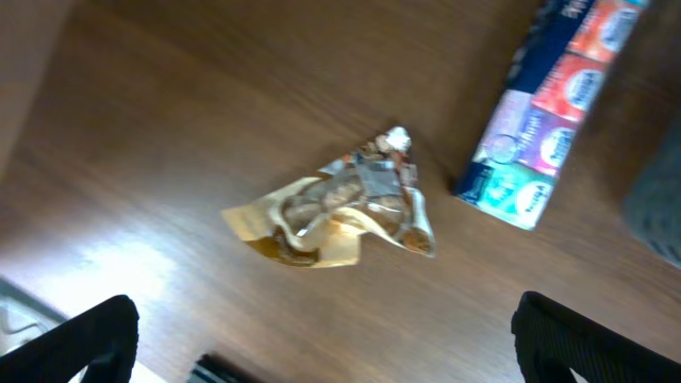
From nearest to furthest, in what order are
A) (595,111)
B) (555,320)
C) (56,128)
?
(555,320), (595,111), (56,128)

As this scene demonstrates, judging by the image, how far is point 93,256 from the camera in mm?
442

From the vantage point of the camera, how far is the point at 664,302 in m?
0.36

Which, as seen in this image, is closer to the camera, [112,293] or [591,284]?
[591,284]

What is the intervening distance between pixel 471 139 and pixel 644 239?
0.607 feet

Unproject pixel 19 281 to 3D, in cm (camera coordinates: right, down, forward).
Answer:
(-43.0, 12.0, 45.8)

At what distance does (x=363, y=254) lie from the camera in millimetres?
396

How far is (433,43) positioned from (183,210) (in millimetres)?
351

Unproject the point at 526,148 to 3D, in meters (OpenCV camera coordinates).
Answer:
(0.170, -0.040, 0.315)

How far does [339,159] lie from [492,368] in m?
0.29

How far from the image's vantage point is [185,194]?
1.382ft

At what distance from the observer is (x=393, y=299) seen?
0.39m

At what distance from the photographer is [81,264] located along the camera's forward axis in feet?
1.46

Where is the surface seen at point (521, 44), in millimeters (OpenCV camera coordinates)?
(185, -152, 351)

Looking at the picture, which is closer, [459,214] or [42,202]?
[459,214]

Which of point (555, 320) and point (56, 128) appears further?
point (56, 128)

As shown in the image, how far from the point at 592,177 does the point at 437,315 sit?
22.1 cm

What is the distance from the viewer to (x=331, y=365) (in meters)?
0.41

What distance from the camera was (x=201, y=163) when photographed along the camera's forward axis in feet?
1.37

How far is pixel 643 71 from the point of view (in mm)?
350

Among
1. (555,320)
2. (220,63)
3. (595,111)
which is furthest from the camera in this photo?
(220,63)

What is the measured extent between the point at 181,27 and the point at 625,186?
529mm

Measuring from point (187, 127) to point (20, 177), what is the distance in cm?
24.6
